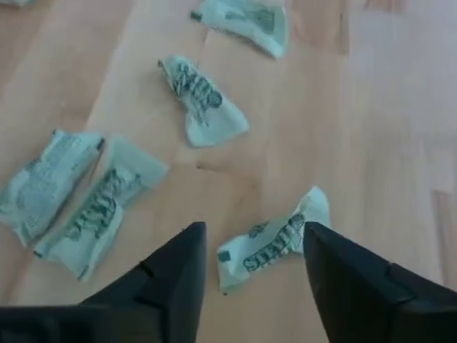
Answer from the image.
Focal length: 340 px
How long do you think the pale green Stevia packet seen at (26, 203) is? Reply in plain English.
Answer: End to end, the pale green Stevia packet seen at (26, 203) spans about 4.7 centimeters.
